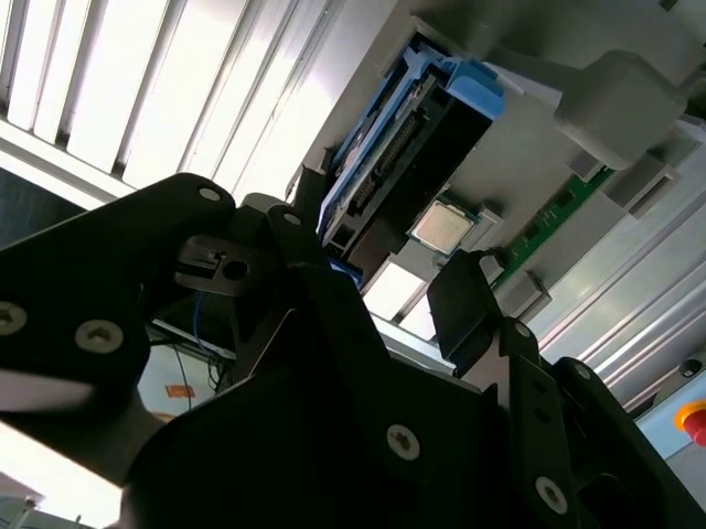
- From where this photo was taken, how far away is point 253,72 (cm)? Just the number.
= 26.9
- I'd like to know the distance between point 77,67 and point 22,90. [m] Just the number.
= 0.043
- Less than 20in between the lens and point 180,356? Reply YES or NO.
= NO.
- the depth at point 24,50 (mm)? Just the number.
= 267
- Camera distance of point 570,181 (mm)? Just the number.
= 283
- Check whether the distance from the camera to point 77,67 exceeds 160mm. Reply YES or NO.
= YES.
